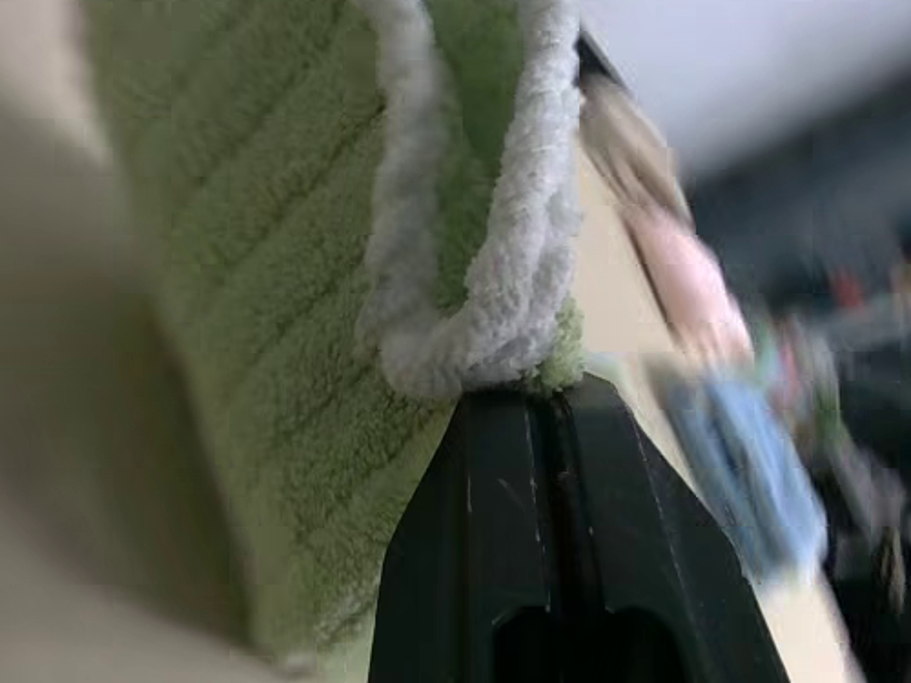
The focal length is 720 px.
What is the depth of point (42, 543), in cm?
11.8
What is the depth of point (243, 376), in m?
0.120
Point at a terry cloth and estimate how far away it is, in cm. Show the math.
Position in the image: (751, 481)
Endpoints: (705, 378), (793, 571)
Size in pixels = √((793 − 705)² + (571 − 378)²) = 212 px
Actual size ≈ 13.8 cm
Depth = focal length × actual size ÷ size in pixels = 720 × 13.8 ÷ 212 = 46.9 cm
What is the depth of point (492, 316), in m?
0.077
